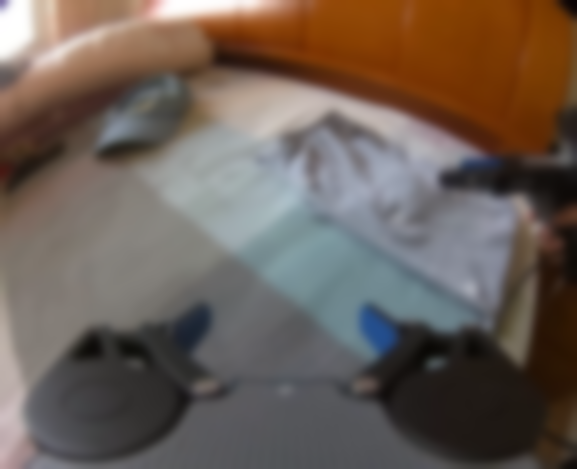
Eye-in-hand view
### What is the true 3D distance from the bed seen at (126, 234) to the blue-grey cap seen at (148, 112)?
~25.5 cm.

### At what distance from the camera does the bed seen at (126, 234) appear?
~24.0 cm.

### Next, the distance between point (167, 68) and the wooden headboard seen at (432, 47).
~64.7 cm.

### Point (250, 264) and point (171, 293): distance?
~7.0 cm.

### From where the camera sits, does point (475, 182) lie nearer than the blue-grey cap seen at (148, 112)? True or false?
True.

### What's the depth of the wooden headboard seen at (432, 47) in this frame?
~37.3 cm.

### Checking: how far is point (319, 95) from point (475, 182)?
~43.3 cm.

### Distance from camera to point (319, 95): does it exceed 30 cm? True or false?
True.

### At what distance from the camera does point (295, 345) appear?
~17.8 cm.

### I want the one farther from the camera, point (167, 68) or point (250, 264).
Point (167, 68).

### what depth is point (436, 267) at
~21.3 cm.

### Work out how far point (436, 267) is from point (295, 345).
~14.1 cm.

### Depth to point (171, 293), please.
~20.1 cm.

